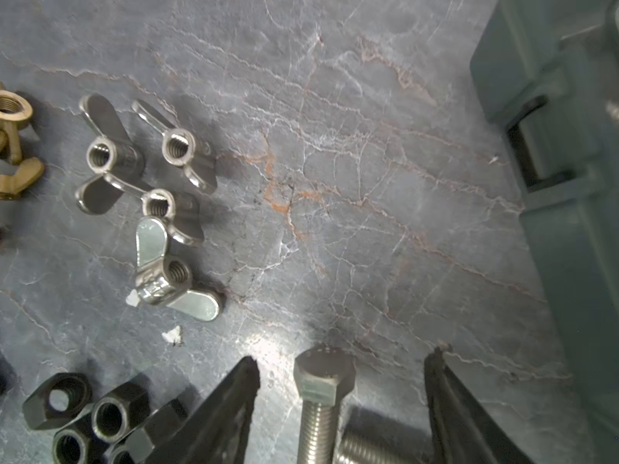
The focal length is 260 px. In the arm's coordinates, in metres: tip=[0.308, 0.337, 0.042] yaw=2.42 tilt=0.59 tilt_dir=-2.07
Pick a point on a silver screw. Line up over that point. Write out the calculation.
Silver screw: pixel (325, 385)
Where the gripper would land: (337, 369)
Offset right in the image ≈ -0.004 m
Offset up in the image ≈ -0.005 m
Image right, in the arm's axes = (cos(yaw), sin(yaw)) = (cos(2.42), sin(2.42)) = (-0.751, 0.661)
Image up, in the arm's axes = (-sin(yaw), cos(yaw)) = (-0.661, -0.751)
Move = offset right * image right + offset up * image up = -0.004 * (-0.751, 0.661) + (-0.005) * (-0.661, -0.751) = (0.006, 0.001) m
New position = tip + move = (0.308, 0.337) + (0.006, 0.001) = (0.314, 0.338) m
Distance to move = sqrt(0.006^2 + 0.001^2) = 0.006 m
Lined up to begin with (within 0.02 m)? 0.006 < 0.02, so yes
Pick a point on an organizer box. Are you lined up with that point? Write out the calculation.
Organizer box: pixel (600, 261)
Where the gripper would land: (337, 369)
Offset right in the image ≈ 0.083 m
Offset up in the image ≈ 0.039 m
Image right, in the arm's axes = (cos(yaw), sin(yaw)) = (cos(2.42), sin(2.42)) = (-0.751, 0.661)
Image up, in the arm's axes = (-sin(yaw), cos(yaw)) = (-0.661, -0.751)
Move = offset right * image right + offset up * image up = 0.083 * (-0.751, 0.661) + 0.039 * (-0.661, -0.751) = (-0.088, 0.026) m
New position = tip + move = (0.308, 0.337) + (-0.088, 0.026) = (0.220, 0.363) m
Distance to move = sqrt((-0.088)^2 + 0.026^2) = 0.092 m
Lined up (within 0.02 m)? 0.092 >= 0.02, so no
